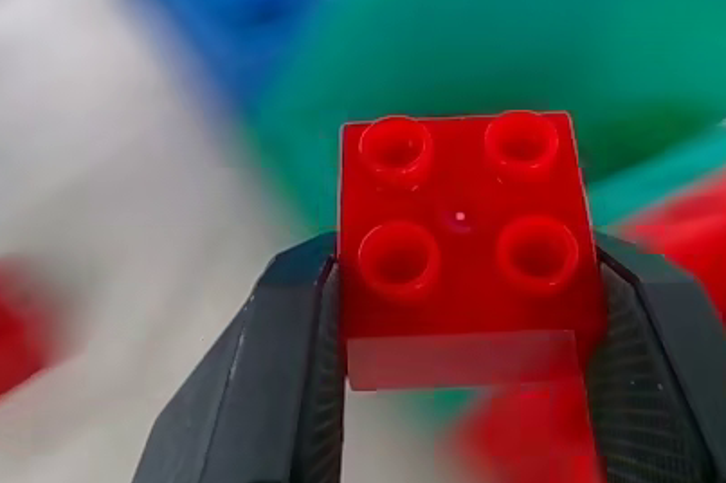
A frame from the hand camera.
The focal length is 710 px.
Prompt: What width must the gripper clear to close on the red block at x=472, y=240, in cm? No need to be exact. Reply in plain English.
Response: The true width of the red block at x=472, y=240 is 3 cm.

